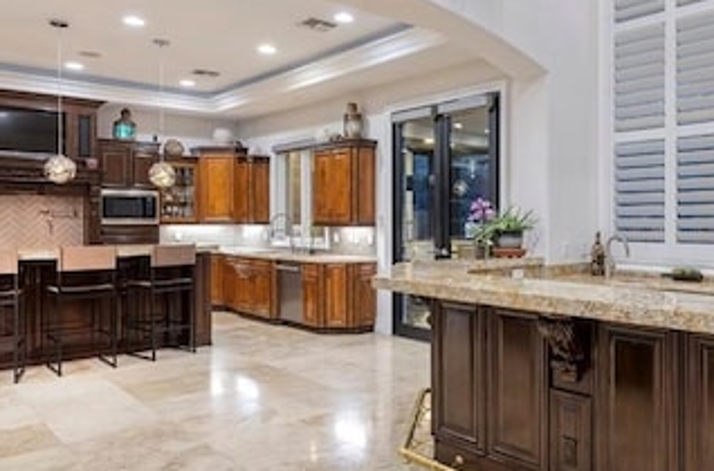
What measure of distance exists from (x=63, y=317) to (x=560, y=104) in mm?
5094

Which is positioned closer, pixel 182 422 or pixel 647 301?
pixel 647 301

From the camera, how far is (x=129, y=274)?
704 cm

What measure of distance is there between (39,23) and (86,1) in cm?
101

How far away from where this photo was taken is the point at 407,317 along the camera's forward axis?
7260mm

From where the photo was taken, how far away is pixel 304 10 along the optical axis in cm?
575

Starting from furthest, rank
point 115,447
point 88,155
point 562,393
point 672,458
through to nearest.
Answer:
point 88,155
point 115,447
point 562,393
point 672,458

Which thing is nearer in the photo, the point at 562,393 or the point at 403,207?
the point at 562,393

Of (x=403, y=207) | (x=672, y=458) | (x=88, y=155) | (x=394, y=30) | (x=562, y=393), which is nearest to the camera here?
(x=672, y=458)

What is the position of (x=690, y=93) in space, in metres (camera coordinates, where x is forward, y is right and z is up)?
(4.17, 2.41, 1.04)

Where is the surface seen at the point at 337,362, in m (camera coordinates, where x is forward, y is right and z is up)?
(6.25, -0.13, -1.23)

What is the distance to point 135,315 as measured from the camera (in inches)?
281

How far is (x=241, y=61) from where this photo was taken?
7.76m

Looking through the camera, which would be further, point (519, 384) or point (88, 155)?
point (88, 155)

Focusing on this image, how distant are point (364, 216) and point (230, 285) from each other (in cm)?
292

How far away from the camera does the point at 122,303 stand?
23.1ft

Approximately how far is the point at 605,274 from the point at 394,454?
2.11 meters

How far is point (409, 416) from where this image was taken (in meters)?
4.46

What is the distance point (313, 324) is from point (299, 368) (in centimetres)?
175

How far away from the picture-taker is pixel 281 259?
27.3ft

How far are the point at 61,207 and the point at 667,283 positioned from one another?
26.4 feet

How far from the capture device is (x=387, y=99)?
7.44 meters

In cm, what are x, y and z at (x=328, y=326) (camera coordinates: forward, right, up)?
(764, -26, -107)
